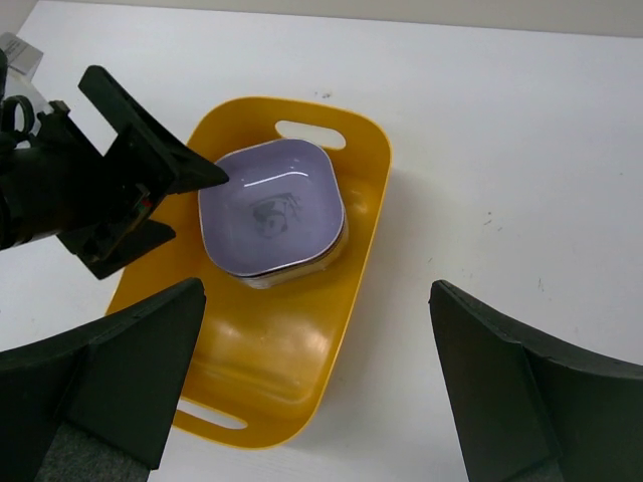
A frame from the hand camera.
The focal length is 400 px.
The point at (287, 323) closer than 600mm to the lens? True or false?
True.
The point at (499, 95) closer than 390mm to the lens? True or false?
False.
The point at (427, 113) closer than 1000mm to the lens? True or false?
True.
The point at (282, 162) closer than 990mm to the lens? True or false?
True.
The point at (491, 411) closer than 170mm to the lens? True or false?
True.
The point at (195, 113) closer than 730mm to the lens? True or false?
True.
